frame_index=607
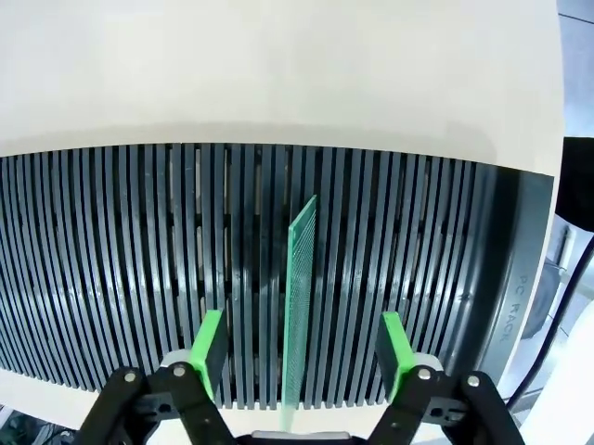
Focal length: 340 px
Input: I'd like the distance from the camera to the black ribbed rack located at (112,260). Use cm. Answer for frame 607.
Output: Estimated at 17.6 cm.
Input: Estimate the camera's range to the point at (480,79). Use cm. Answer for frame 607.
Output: Around 18.4 cm.
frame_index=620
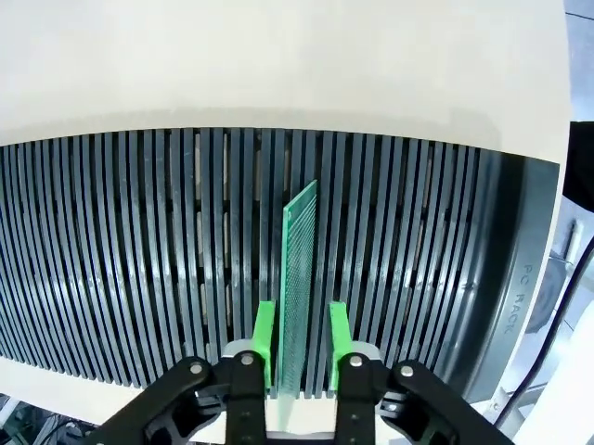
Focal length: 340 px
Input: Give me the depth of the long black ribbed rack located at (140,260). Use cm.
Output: The long black ribbed rack located at (140,260) sits about 17.8 cm away.
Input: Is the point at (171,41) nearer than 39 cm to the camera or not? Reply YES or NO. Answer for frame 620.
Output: YES
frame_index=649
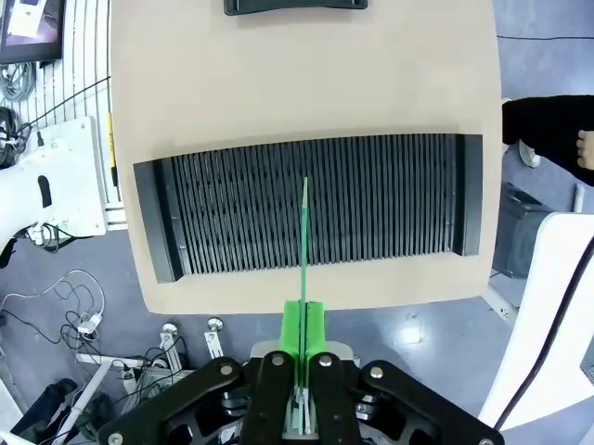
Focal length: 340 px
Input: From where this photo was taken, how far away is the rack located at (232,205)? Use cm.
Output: I'd say 45.2 cm.
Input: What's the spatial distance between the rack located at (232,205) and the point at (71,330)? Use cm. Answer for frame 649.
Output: They're about 180.1 cm apart.
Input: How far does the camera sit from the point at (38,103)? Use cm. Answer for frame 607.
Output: 16.2 cm, roughly.
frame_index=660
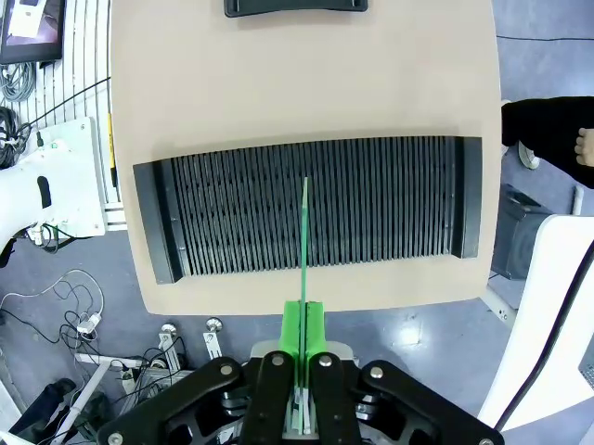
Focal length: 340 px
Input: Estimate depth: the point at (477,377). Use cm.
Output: Maybe 174.3 cm.
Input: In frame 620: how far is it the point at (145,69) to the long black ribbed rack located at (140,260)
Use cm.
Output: Best guess: 11.4 cm.
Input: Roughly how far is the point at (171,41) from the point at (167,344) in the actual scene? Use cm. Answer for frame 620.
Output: It's about 18.8 cm.
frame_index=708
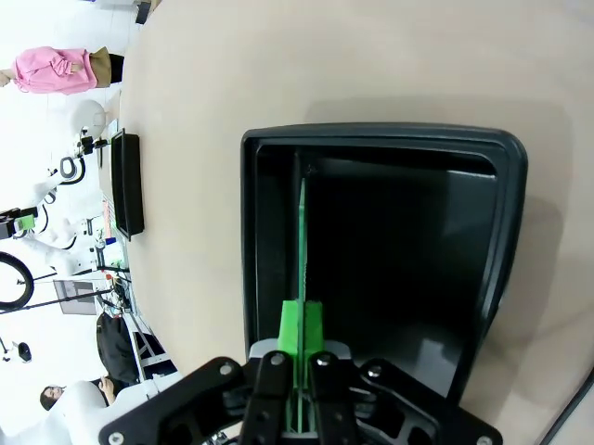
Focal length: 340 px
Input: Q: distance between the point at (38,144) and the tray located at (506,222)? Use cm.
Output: It comes to 330.3 cm.
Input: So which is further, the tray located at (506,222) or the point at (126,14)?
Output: The point at (126,14).
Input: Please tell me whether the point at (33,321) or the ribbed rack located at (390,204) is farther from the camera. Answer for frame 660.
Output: The point at (33,321) is the more distant one.
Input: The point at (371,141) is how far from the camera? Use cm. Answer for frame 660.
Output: Approximately 42.8 cm.
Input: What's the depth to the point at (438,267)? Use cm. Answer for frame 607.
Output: Estimated at 19.2 cm.
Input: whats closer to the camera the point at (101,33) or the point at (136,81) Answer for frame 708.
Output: The nearer one is the point at (136,81).
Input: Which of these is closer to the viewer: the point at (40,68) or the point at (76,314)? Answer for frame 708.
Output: Pretty sure it's the point at (40,68).
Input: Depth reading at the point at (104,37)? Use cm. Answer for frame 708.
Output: Its depth is about 242.1 cm.
